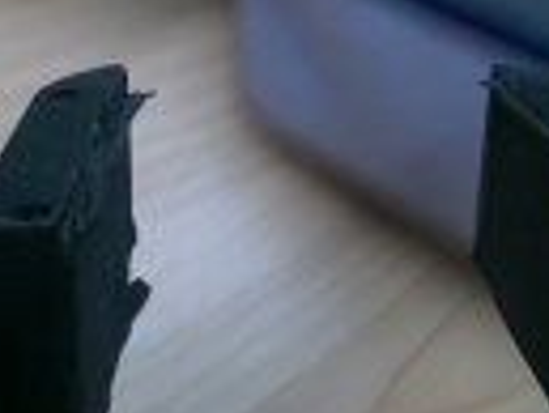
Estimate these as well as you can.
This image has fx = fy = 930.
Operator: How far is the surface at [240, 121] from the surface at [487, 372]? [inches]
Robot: about 2.4 in
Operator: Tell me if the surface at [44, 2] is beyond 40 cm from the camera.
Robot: no
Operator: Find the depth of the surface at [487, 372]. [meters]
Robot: about 0.151 m
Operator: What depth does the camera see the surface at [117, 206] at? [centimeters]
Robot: about 9.0 cm
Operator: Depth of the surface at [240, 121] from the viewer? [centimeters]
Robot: about 17.1 cm
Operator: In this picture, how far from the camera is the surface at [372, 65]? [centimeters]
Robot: about 16.2 cm
